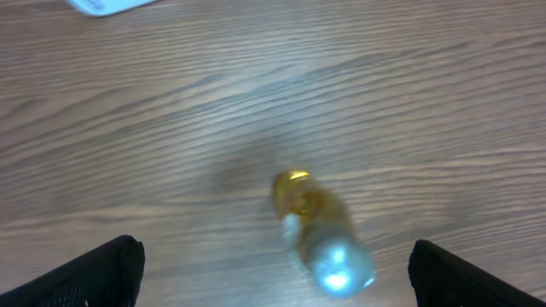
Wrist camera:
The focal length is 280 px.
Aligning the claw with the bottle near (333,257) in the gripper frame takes 29 mm right and 28 mm down.
